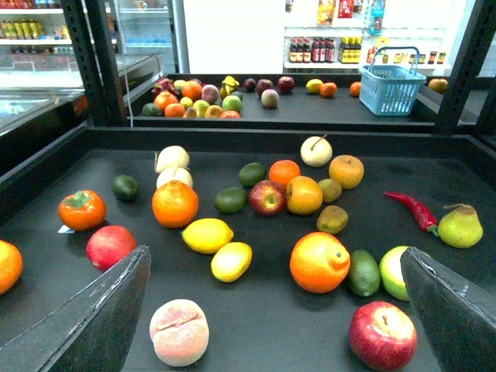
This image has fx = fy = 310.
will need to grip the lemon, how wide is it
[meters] 0.059 metres.
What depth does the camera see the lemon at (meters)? 0.537 metres.
